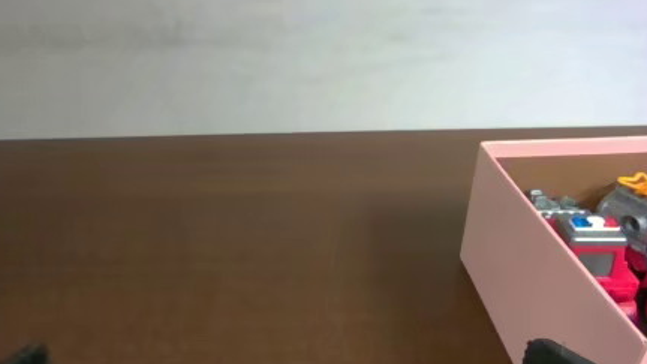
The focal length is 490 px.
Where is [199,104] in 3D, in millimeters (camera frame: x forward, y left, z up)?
(612, 157, 98)

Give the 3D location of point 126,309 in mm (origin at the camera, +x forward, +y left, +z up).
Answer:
(343, 143, -93)

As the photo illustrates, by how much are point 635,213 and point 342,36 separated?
36.6cm

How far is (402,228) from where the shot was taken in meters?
0.433

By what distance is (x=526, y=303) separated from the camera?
10.91 inches

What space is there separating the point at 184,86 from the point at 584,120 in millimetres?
505

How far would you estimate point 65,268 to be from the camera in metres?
0.382

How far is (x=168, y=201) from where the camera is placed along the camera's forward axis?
475 millimetres

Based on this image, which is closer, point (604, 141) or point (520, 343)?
point (520, 343)

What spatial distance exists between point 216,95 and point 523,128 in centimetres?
39.1

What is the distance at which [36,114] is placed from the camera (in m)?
0.610

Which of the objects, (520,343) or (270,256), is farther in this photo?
(270,256)

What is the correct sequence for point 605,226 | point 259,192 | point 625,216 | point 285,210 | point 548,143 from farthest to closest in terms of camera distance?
point 259,192 → point 285,210 → point 548,143 → point 625,216 → point 605,226

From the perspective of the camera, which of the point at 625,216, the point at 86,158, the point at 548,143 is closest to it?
the point at 625,216

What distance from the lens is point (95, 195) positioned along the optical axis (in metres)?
0.488

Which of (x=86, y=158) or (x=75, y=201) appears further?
(x=86, y=158)

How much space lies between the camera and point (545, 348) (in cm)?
8.9

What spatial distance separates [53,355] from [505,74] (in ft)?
1.814

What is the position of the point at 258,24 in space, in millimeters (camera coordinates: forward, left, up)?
(569, 77, 183)

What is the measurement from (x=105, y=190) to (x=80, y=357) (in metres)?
0.228

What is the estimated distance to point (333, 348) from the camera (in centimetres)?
31.3

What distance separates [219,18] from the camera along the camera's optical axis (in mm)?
564

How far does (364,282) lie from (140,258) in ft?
0.612
